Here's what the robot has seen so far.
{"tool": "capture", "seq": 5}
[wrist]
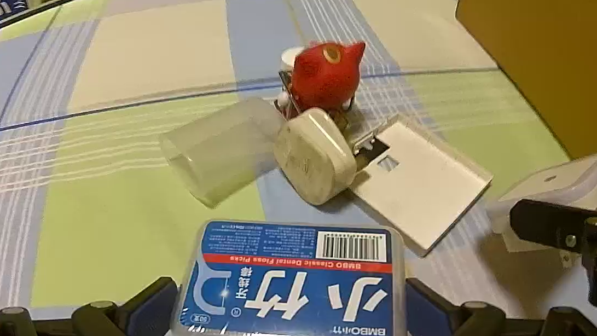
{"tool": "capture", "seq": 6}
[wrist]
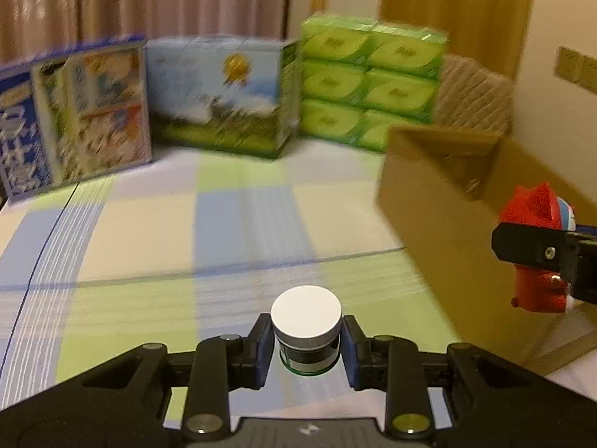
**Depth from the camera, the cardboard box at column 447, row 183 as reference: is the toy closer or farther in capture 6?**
closer

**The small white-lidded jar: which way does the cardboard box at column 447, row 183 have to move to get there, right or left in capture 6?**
left

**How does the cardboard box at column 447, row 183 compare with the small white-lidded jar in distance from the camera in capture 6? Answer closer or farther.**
farther

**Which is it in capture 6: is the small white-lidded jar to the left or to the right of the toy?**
left

